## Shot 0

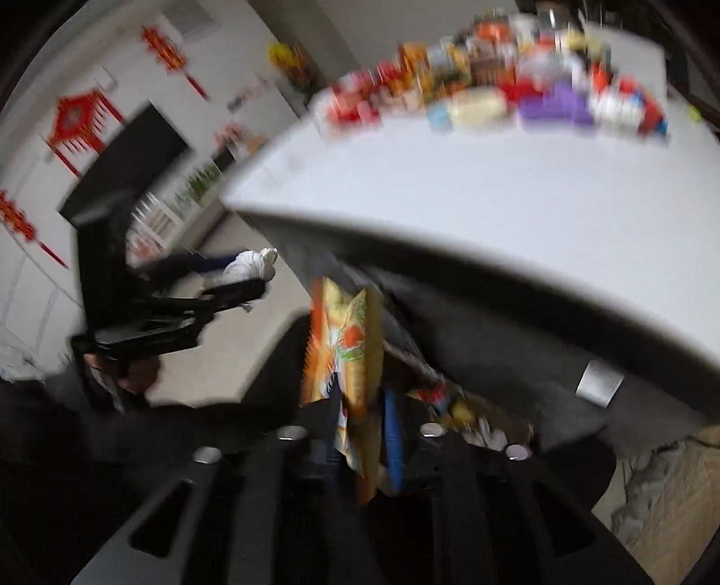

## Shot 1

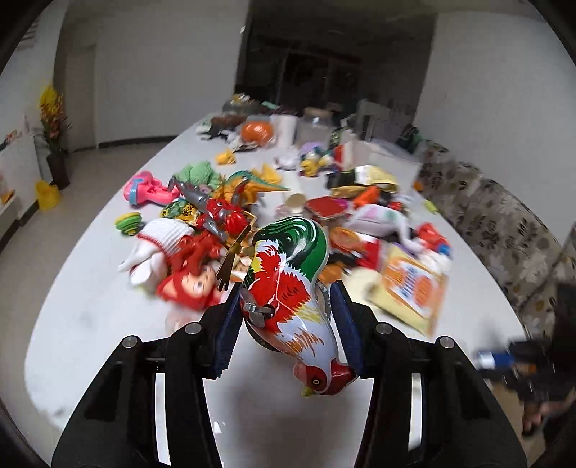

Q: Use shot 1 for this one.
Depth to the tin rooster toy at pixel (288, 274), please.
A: From the lens, the tin rooster toy at pixel (288, 274) is about 100 mm away.
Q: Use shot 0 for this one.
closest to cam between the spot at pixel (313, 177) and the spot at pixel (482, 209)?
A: In the comparison between the spot at pixel (313, 177) and the spot at pixel (482, 209), the closer to the camera is the spot at pixel (482, 209).
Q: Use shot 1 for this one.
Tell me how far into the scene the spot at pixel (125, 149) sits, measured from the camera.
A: In camera coordinates, the spot at pixel (125, 149) has a depth of 2395 mm.
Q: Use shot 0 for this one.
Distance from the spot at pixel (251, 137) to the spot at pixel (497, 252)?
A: The distance of the spot at pixel (497, 252) from the spot at pixel (251, 137) is about 2717 mm.
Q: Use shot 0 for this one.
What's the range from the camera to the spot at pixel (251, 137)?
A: The camera is separated from the spot at pixel (251, 137) by 2042 mm.
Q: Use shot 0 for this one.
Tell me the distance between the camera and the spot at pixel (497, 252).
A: Judging by eye, the spot at pixel (497, 252) is 135 mm from the camera.
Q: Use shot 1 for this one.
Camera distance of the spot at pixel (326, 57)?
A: The spot at pixel (326, 57) lies at roughly 4078 mm from the camera.
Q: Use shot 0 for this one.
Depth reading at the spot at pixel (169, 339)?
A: Measured from the camera, the spot at pixel (169, 339) is 143 mm away.
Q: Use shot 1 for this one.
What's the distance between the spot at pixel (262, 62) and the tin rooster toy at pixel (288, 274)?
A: The spot at pixel (262, 62) and the tin rooster toy at pixel (288, 274) are 5185 mm apart.
